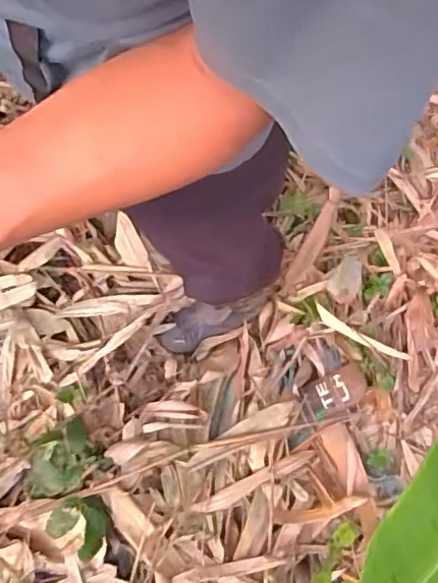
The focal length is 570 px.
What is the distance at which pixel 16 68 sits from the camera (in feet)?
1.460

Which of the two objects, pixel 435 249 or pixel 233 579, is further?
pixel 435 249

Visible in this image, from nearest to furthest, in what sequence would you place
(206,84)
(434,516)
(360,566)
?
(206,84) < (434,516) < (360,566)

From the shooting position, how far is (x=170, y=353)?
1.264 m

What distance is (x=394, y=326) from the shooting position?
1270 mm

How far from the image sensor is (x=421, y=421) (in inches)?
46.43

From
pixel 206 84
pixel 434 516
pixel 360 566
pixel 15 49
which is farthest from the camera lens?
pixel 360 566

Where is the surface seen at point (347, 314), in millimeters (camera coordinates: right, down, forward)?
(291, 53, 1259)

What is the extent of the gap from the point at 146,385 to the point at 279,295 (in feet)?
1.167

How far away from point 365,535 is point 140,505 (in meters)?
0.448

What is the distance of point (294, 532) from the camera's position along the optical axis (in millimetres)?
1117

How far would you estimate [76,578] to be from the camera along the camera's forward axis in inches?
44.59

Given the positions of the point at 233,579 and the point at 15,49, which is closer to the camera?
the point at 15,49

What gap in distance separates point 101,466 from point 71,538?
14.7 centimetres

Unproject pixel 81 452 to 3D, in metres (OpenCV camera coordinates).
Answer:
(-0.256, 0.306, 1.107)

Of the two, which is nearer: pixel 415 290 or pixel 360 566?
pixel 360 566

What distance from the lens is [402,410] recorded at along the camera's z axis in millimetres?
1159

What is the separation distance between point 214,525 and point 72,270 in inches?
24.24

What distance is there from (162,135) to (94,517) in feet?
2.996

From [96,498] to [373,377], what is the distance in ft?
1.987

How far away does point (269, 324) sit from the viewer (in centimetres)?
130.0

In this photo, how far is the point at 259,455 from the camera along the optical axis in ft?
3.752

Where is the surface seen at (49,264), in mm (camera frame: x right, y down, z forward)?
(-362, -58, 1284)
